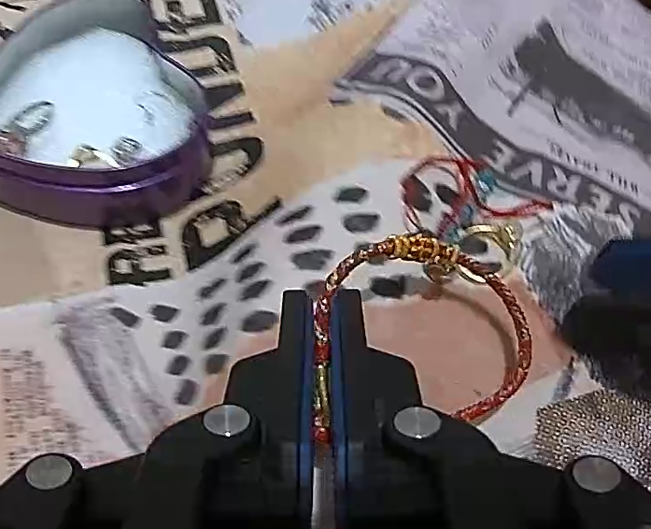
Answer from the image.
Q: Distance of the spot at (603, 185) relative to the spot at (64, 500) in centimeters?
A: 20.4 centimeters
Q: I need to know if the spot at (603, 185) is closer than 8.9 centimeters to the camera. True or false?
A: False
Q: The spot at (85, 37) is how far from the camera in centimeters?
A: 22.1 centimeters
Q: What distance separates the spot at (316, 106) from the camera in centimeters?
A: 22.2 centimeters
